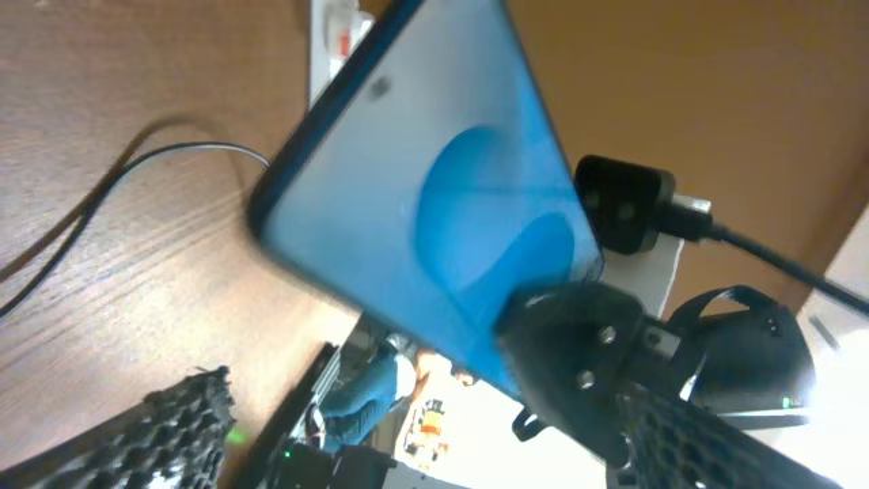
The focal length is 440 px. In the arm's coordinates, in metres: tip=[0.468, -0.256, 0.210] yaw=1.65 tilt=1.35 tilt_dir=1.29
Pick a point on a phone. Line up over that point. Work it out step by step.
Phone: pixel (414, 209)
Where the gripper would land: left of the picture
Offset right in the picture ≈ 0.033 m
Offset up in the picture ≈ 0.023 m
Picture right, in the arm's axes = (cos(yaw), sin(yaw)) = (cos(1.65), sin(1.65)) = (-0.079, 0.997)
Picture up, in the arm's axes = (-sin(yaw), cos(yaw)) = (-0.997, -0.079)
Move = offset right × picture right + offset up × picture up = 0.033 × (-0.079, 0.997) + 0.023 × (-0.997, -0.079) = (-0.026, 0.031) m
Target = tip + move = (0.468, -0.256) + (-0.026, 0.031) = (0.442, -0.225) m
Length of the move = √((-0.026)² + 0.031²) = 0.040 m
Lined up already (within 0.02 m)? 0.040 ≥ 0.02, so no
